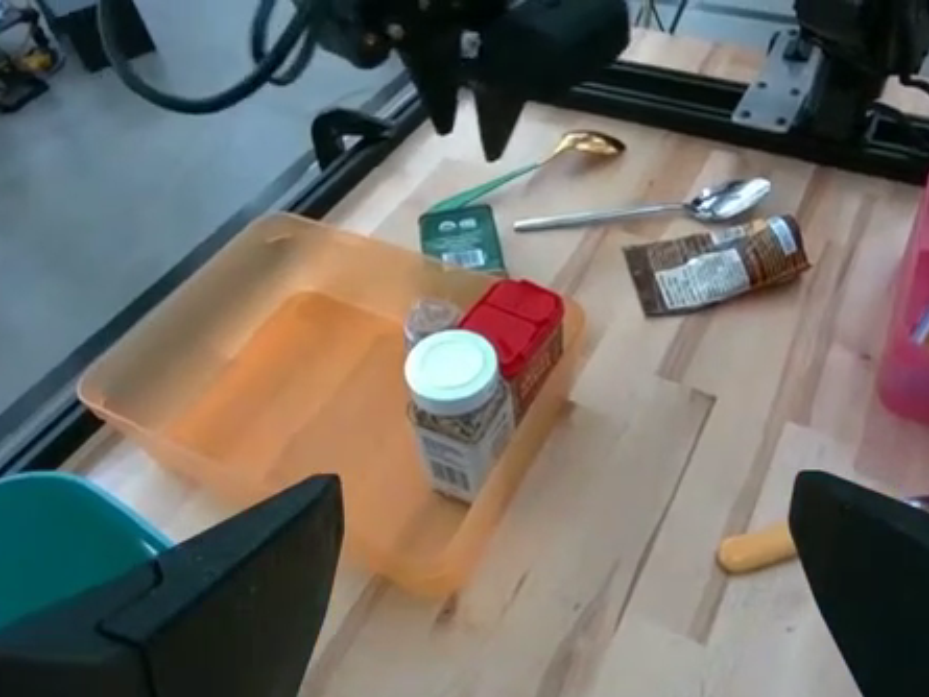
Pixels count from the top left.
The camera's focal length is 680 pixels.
How far ahead of the fingertips, in the direction they point, is the white cap? Tell me briefly.
=> Estimated 21.6 cm.
How far do the fingertips need to slide left or right to match up with the white cap? Tell me briefly.
=> Estimate: 3.8 cm to the left.
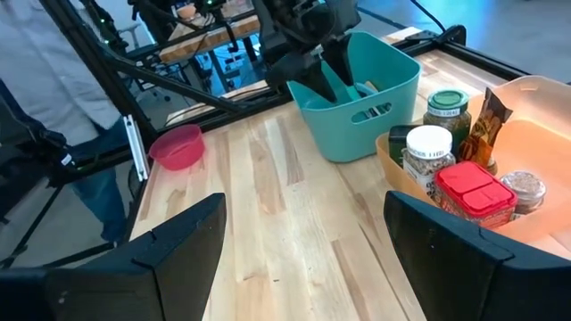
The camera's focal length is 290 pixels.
How far ahead of the fingertips, in the direction they point, is the green-lidded jar at [447, 115]? Tell me briefly.
=> Estimated 24.9 cm.
How far do the fingertips need to slide left or right to match up with the green-lidded jar at [447, 115]? Tell me briefly.
=> Estimate: 18.6 cm to the right.
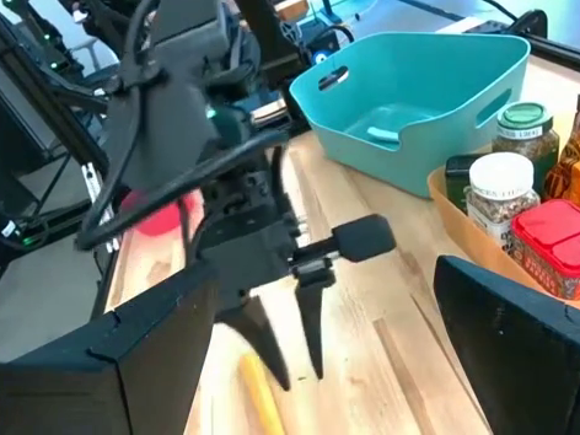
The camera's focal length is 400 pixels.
How far ahead of the fingertips, in the direction they point, is the red box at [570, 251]? Tell me briefly.
=> Estimated 14.3 cm.
How far do the fingertips need to slide left or right to match up with the red box? Tell me briefly.
=> Estimate: 17.3 cm to the right.
